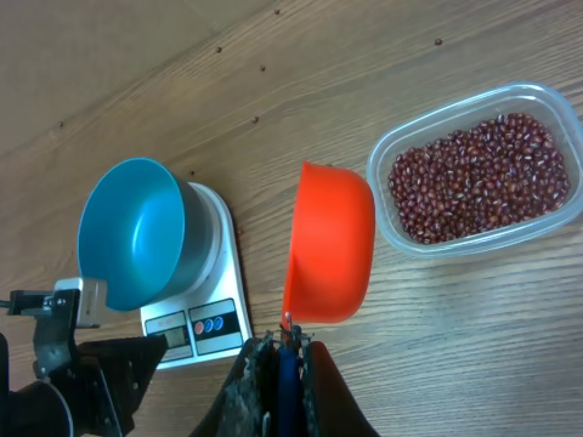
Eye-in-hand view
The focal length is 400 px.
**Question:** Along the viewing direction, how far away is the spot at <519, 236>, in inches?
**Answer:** 11.2 inches

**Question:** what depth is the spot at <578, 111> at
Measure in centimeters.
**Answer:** 33.5 centimeters

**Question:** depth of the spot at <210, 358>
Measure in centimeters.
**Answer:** 45.4 centimeters

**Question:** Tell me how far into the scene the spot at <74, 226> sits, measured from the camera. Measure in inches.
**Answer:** 25.1 inches

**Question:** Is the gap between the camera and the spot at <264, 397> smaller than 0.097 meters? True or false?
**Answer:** true

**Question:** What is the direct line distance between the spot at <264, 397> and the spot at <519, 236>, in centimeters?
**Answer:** 28.0 centimeters

